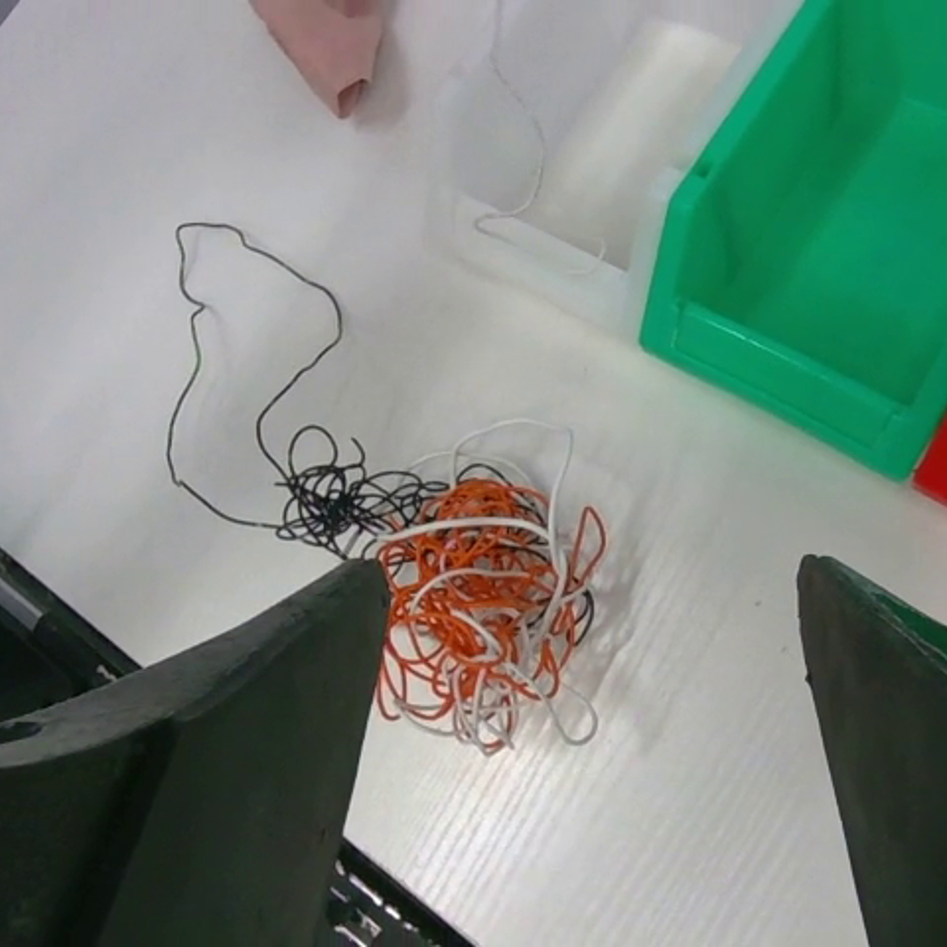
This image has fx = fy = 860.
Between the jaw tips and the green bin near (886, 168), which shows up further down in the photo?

the jaw tips

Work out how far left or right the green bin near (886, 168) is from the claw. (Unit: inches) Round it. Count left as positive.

-5

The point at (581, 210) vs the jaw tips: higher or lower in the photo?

higher

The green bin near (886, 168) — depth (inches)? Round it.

15

